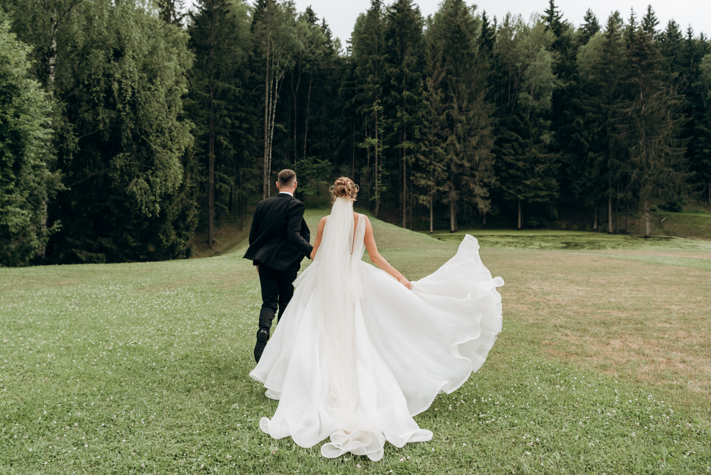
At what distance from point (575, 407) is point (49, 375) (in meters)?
6.90

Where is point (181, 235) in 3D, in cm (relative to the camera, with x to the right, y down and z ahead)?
(-1296, -15, 3052)

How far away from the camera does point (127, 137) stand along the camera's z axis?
24094mm

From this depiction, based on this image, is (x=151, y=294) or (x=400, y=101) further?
(x=400, y=101)

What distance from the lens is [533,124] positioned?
49281 millimetres

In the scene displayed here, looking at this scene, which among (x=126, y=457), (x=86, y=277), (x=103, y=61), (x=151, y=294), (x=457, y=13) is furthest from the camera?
(x=457, y=13)

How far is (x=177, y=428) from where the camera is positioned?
429 cm

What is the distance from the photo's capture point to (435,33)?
1847 inches

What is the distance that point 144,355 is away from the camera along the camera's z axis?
21.7 ft

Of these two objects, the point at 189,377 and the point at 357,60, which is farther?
the point at 357,60

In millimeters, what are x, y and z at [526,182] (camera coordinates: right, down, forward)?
(19967, -6374, 47625)

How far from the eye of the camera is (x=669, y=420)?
452 centimetres

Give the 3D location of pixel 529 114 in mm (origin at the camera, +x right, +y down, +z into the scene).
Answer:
(20940, -14870, 49312)

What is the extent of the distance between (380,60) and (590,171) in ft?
90.9

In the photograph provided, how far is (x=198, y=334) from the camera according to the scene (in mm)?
7793

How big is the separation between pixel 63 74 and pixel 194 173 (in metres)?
13.7

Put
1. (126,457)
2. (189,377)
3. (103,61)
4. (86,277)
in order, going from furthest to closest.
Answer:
1. (103,61)
2. (86,277)
3. (189,377)
4. (126,457)

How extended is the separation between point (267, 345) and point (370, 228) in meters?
1.95

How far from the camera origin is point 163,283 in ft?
45.2

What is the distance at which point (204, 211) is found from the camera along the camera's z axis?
1677 inches

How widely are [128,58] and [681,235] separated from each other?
53983 millimetres

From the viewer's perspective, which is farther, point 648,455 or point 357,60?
point 357,60

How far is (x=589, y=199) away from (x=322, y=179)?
32.3 m
